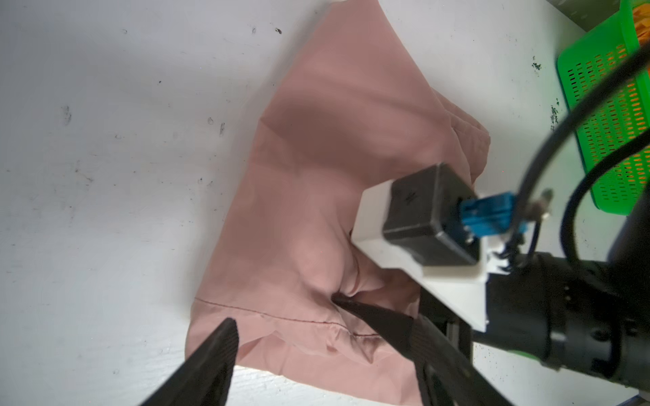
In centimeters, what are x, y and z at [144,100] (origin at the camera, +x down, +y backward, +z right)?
(-7.0, -17.5, -13.7)

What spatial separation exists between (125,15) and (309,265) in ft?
0.75

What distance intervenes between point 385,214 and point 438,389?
0.213 ft

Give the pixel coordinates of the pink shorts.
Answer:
(317, 176)

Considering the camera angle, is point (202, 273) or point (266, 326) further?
point (202, 273)

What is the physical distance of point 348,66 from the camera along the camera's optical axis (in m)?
0.21

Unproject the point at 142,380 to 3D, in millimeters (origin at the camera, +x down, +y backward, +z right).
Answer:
(123, -164, -130)

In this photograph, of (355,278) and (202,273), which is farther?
(355,278)

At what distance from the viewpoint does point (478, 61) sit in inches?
13.40

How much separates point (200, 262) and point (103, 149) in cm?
10.3

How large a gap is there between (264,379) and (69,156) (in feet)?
0.71

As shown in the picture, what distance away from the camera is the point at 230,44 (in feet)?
0.66

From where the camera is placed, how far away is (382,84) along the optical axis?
21.9 cm

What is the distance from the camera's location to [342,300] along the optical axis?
0.609 feet

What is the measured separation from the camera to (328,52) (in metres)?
0.21

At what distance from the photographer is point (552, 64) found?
1.394 ft

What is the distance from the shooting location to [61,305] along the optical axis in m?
0.15

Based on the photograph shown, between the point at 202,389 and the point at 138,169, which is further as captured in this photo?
the point at 138,169
